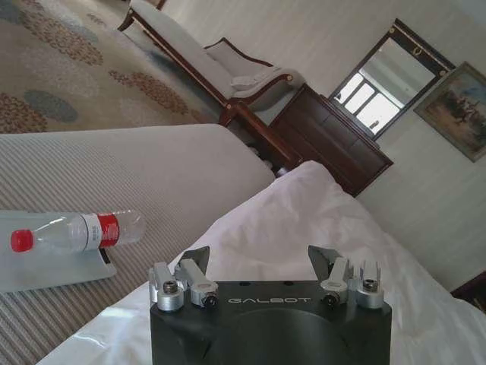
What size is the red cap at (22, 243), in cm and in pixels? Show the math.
True span ≈ 3.1 cm
Endpoints: (22, 230), (22, 252)
Span in pixels = 252 − 230 = 22 px
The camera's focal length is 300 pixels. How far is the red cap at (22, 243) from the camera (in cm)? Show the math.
Depth = focal length × true span ÷ span in pixels = 300 × 3.1 ÷ 22 = 42.3 cm
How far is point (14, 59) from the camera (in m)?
1.604
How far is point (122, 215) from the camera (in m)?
0.548
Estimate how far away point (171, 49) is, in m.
2.999
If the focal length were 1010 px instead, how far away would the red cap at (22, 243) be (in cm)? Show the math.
Depth = focal length × true span ÷ span in pixels = 1010 × 3.1 ÷ 22 = 142.3 cm
